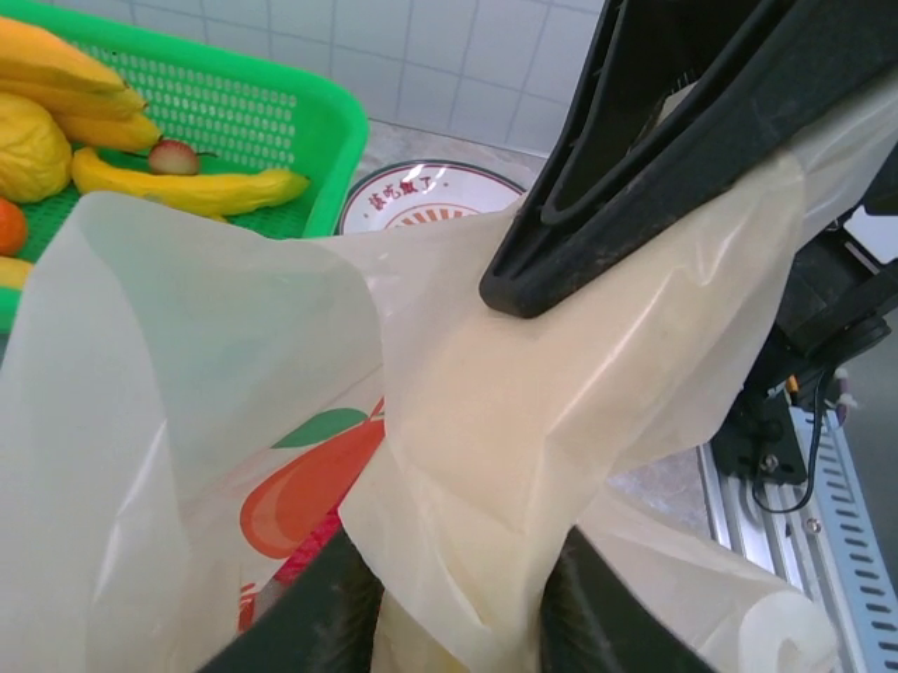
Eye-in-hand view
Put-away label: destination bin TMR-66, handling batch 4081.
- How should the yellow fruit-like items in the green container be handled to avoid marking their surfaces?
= Gently, without squeezing
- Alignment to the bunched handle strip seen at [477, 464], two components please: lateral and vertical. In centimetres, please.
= 0.3 right; 1.8 up
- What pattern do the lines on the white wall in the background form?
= A grid of tiles
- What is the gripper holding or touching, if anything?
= A translucent white plastic bag
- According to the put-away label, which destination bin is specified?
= The specified destination bin is TMR-66.
